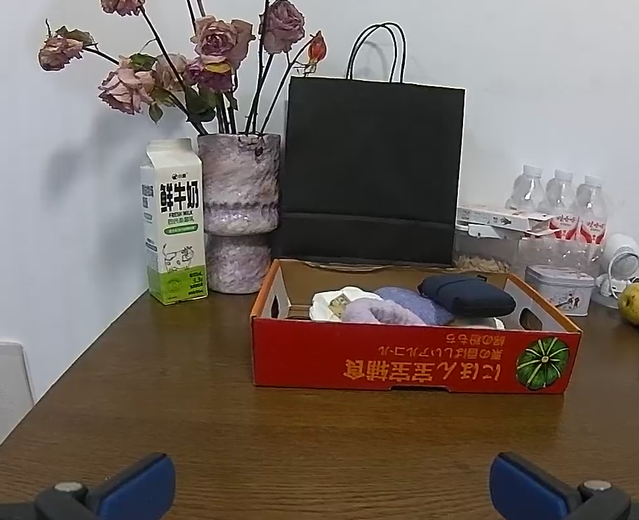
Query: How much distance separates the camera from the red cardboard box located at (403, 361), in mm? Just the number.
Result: 454
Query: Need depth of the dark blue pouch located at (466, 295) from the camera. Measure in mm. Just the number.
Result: 496
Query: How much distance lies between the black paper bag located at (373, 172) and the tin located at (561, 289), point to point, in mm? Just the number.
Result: 346
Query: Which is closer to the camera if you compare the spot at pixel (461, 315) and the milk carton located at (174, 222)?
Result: spot at pixel (461, 315)
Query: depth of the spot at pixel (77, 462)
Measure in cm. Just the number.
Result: 33.1
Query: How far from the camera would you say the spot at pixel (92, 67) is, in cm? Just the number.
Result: 77.8
